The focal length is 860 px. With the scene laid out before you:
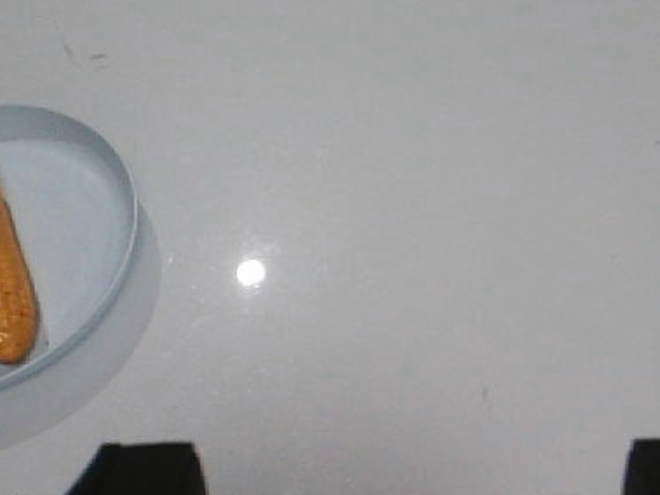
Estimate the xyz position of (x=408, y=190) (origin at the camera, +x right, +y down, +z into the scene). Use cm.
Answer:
(4.4, -3.2, 47.6)

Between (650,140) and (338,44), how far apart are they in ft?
0.646

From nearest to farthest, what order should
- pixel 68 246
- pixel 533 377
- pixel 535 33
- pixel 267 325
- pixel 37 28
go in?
pixel 533 377 < pixel 267 325 < pixel 68 246 < pixel 535 33 < pixel 37 28

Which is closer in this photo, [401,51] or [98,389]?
[98,389]

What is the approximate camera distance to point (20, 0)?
23.01 inches

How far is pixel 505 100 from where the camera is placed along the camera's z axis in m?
0.503

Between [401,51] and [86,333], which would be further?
[401,51]

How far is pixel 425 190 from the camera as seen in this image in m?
0.475

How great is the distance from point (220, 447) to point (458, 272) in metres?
0.149

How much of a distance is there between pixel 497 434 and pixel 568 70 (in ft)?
0.765

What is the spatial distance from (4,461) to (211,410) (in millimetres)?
99

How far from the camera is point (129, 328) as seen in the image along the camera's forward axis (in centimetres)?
44.9

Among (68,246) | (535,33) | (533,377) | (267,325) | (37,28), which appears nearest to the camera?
(533,377)

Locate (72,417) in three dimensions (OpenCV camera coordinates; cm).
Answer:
(-12.5, 8.3, 42.6)

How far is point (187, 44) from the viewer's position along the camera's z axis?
0.550 m

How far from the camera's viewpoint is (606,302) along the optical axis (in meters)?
0.427

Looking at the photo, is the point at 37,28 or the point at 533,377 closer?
the point at 533,377

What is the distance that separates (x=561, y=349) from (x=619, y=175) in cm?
11.3

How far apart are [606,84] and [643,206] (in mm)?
88

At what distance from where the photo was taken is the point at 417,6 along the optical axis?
54.9 cm

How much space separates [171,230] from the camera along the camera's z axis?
478 mm

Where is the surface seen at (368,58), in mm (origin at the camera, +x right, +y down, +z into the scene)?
(24, -116, 530)

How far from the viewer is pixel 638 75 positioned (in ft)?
1.648
